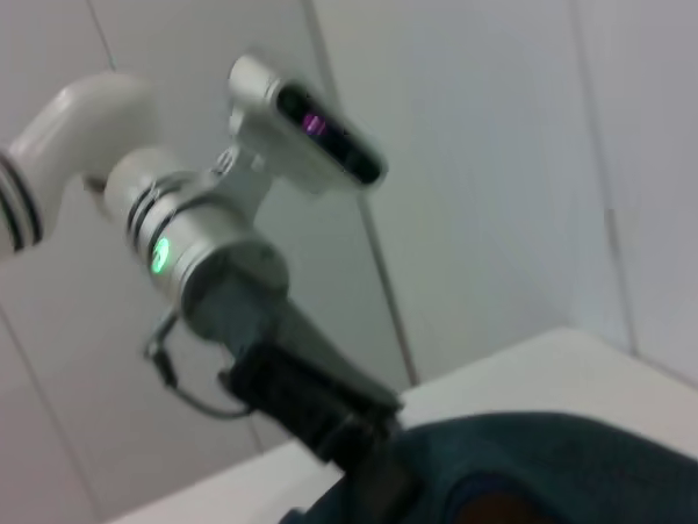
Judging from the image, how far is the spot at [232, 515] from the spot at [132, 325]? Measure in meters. 0.859
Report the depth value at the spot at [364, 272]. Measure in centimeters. 147.6
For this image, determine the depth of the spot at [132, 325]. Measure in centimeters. 144.1
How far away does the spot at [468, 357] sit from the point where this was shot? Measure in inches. 42.1
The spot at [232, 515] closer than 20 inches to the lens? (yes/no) No.
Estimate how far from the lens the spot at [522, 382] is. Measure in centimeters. 67.7
